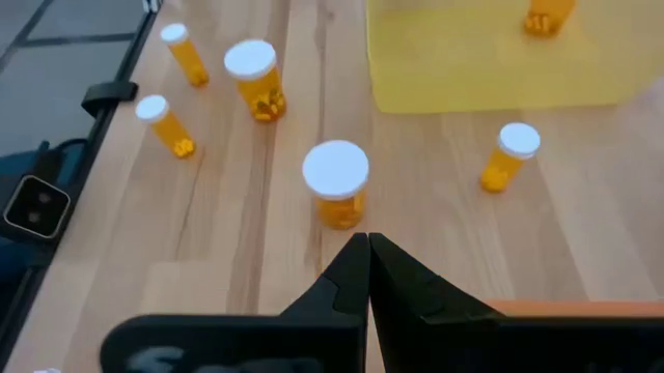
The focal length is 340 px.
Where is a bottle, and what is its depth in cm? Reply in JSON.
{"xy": [250, 60], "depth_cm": 28.7}
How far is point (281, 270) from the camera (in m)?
0.26
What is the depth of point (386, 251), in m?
0.09
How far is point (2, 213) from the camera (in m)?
0.25
